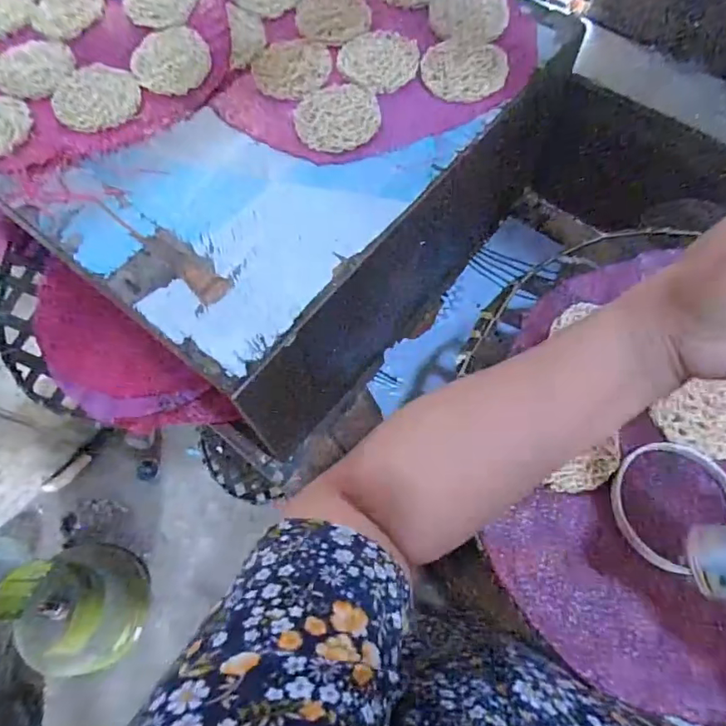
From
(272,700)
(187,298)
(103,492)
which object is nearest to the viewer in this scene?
(272,700)

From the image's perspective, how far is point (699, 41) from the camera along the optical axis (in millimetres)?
668

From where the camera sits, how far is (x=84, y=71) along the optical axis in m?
0.50

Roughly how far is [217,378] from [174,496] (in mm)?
1090

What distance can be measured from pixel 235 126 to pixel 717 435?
490 millimetres

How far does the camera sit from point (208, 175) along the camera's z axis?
0.46 metres

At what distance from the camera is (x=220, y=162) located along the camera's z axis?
46.3cm

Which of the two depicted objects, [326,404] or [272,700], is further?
[326,404]

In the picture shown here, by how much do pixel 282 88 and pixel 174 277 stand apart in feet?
0.74

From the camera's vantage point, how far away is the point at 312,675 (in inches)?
7.25

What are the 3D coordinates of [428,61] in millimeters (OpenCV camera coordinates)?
(64, -296, 497)

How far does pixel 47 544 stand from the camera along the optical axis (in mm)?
1375

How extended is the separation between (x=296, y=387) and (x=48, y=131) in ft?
1.14

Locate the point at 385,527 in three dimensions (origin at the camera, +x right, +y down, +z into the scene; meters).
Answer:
(0.012, 0.087, 0.268)

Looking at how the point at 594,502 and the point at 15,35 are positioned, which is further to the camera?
the point at 15,35

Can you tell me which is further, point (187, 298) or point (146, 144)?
point (146, 144)

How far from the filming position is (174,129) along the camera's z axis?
1.594 feet

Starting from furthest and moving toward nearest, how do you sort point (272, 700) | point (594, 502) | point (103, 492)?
point (103, 492) → point (594, 502) → point (272, 700)

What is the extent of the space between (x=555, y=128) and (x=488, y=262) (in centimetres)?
19.6

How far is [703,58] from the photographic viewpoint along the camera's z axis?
67.8 cm

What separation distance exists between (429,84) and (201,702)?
51.1cm

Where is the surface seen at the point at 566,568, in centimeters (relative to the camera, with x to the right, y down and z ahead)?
(14.0, 14.2, 35.0)

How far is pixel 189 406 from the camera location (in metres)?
0.61
